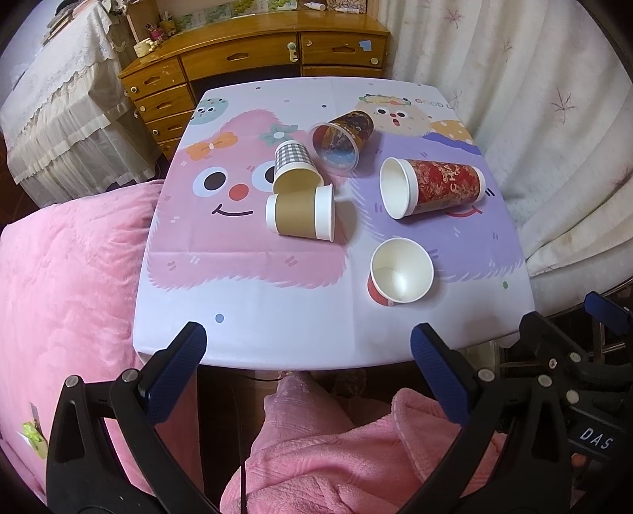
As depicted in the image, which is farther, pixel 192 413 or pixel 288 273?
pixel 192 413

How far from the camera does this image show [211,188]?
0.389 metres

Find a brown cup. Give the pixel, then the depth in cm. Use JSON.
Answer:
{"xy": [300, 211], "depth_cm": 29.7}

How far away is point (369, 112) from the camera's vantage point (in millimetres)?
464

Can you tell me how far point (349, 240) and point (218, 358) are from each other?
0.244 meters

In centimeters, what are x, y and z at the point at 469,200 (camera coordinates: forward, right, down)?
(32.1, 25.2, -7.8)

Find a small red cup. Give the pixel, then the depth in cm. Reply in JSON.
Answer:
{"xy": [398, 273], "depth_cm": 31.6}

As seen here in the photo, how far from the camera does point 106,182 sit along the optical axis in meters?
1.128

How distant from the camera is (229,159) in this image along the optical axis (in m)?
0.414

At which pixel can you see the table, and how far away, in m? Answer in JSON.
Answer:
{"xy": [245, 308], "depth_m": 0.308}

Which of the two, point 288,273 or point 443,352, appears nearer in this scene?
point 443,352

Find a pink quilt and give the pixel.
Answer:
[71,276]

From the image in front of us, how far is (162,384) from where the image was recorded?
0.064 metres

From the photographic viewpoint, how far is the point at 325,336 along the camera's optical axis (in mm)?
292

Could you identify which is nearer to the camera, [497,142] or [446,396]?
[446,396]

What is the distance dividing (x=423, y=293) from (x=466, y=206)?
237mm

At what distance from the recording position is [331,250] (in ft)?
1.105

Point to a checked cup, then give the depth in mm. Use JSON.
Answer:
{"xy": [295, 165], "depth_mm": 308}

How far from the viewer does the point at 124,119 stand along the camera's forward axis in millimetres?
868

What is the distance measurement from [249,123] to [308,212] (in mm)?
304

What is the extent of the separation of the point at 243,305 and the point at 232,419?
0.834 meters

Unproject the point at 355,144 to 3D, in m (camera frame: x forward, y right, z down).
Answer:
(0.323, 0.064, -0.152)

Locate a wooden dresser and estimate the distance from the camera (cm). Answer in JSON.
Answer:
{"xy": [245, 54], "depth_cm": 71.4}
